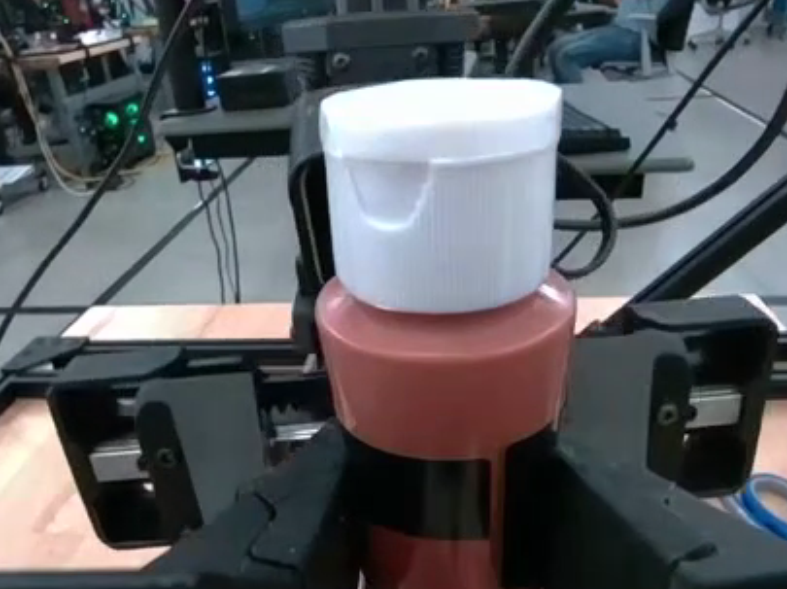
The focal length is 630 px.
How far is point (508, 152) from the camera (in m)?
0.07
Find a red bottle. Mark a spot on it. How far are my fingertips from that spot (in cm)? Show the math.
Where the fingertips would meet: pixel (436, 435), depth ≈ 11.0 cm
Red bottle: pixel (444, 306), depth ≈ 7.6 cm
Forward = object depth - fingertip depth = 7.6 - 11.0 = -3.4 cm
Right of the fingertips ≈ -0.2 cm
Down from the fingertips ≈ -2.1 cm
Total distance = √(forward² + right² + down²) = √((-3.4)² + (-0.2)² + (-2.1)²) = 4.0 cm
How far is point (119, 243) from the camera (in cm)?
324.0
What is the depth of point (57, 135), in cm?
415.9
